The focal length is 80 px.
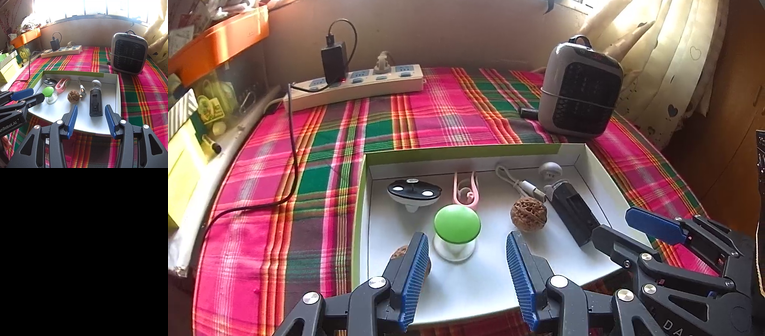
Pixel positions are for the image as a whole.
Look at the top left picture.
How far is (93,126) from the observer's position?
0.463ft

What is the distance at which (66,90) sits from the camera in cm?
21.8

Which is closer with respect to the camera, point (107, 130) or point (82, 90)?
point (107, 130)

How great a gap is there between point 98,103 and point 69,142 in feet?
0.33

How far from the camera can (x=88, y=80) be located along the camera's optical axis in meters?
0.23

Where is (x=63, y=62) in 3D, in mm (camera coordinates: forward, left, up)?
(337, 89, 94)

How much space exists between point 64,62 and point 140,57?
29.9 cm

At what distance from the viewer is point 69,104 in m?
0.18

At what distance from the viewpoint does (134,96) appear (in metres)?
0.18

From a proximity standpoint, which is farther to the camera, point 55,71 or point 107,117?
point 55,71

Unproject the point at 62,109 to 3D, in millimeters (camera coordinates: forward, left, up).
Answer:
(177, 51, -60)

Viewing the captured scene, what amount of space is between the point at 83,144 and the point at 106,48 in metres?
0.48

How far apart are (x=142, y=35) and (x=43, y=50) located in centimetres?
75.7

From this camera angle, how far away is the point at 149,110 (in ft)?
0.46

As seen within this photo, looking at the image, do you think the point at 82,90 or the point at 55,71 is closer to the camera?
the point at 82,90

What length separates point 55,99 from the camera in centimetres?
19.8

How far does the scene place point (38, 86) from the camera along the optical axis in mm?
232
